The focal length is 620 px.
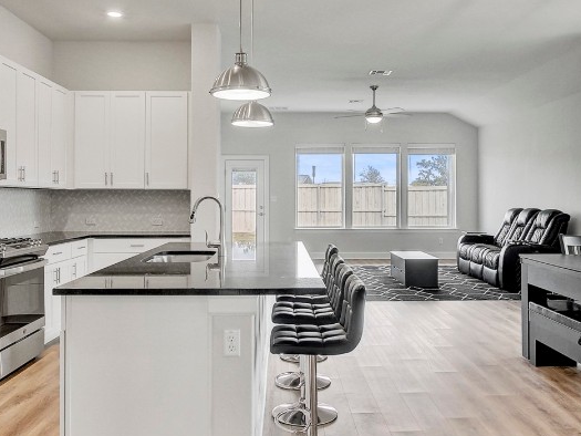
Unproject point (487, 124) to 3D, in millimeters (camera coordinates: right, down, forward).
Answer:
(3656, -1750, 11332)

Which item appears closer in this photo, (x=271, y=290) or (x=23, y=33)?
(x=271, y=290)

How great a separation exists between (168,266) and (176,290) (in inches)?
31.3

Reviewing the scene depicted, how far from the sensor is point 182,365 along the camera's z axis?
263 centimetres

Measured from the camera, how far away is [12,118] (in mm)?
4937

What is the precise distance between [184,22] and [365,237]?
712 centimetres

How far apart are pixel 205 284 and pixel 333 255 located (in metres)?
1.54

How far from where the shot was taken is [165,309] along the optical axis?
263cm

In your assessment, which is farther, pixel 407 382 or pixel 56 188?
pixel 56 188

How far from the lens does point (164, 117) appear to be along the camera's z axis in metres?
6.07

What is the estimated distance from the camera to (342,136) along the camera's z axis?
1200 cm

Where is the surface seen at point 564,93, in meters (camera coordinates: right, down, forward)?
(3.59, -1.64, 7.97)

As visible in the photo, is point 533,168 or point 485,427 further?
point 533,168

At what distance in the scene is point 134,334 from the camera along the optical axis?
263 centimetres

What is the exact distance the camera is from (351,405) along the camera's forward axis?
383 cm

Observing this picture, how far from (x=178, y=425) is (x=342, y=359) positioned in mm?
2473

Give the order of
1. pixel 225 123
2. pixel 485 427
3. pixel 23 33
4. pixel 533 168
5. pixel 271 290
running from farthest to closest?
pixel 225 123, pixel 533 168, pixel 23 33, pixel 485 427, pixel 271 290

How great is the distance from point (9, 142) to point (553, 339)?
4.37 meters

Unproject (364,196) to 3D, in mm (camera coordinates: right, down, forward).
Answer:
(1456, -441, 12083)

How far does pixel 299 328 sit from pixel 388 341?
260cm

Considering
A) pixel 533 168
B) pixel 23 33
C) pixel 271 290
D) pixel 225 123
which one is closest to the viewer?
pixel 271 290

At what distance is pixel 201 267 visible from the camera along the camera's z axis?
3.26 m

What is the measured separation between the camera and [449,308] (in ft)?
23.0
